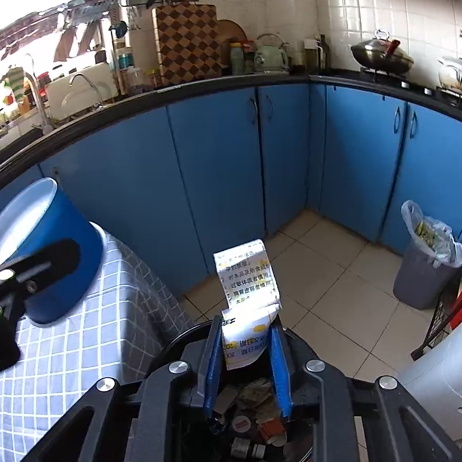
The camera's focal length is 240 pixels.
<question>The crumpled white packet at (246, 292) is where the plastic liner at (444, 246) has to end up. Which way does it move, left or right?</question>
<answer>left</answer>
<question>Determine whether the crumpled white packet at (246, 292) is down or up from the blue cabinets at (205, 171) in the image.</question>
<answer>down</answer>
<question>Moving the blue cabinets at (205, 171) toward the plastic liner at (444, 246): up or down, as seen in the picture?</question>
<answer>down</answer>
